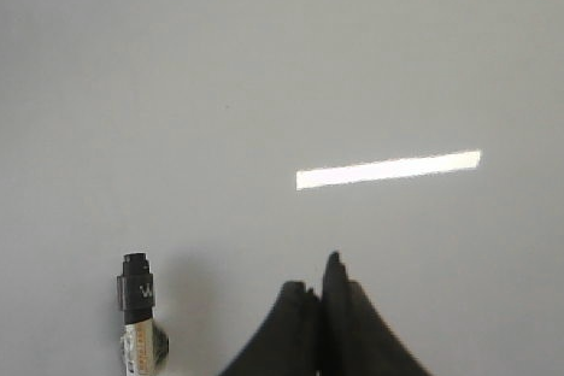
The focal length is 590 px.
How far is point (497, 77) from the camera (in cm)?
42.3
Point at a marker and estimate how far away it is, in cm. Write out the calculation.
Position in the image: (136, 281)
Opposite edges: (123, 346), (153, 344)
Span in pixels = √((153 − 123)² + (346 − 344)²) = 30 px
Actual span ≈ 1.8 cm
Distance from the camera = focal length × actual span ÷ span in pixels = 590 × 1.8 ÷ 30 = 35.4 cm
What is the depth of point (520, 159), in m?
0.42
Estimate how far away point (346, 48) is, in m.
0.41
